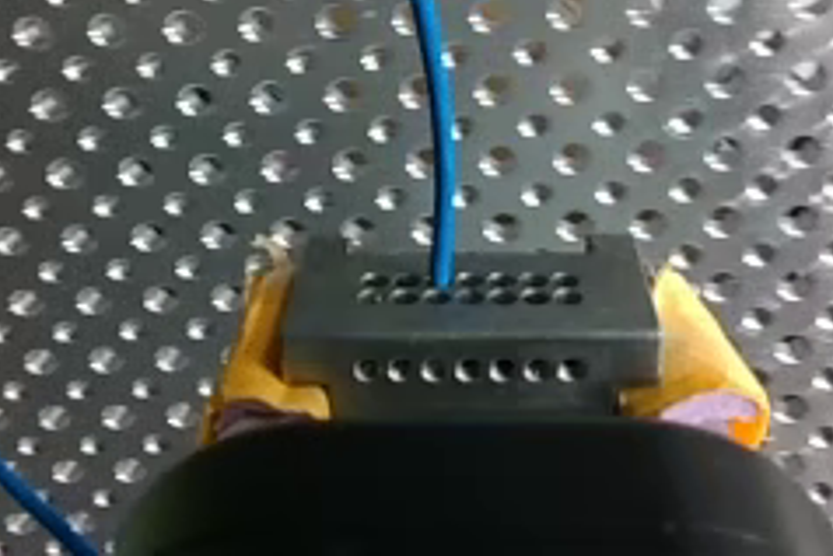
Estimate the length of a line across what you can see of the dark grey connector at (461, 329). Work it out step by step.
Actual size ≈ 4.1 cm
Endpoints: (281, 334), (655, 325)
Apparent size = √((655 − 281)² + (334 − 325)²) = 374 px
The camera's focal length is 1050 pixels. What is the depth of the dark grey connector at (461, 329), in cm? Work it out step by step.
Depth = focal length × actual size / apparent size = 1050 × 4.1 / 374 = 11.5 cm
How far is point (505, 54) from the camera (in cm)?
27.3
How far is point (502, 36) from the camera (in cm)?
27.1
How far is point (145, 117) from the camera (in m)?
0.28
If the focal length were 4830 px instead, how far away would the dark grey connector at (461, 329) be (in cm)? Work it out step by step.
Depth = focal length × actual size / apparent size = 4830 × 4.1 / 374 = 52.9 cm
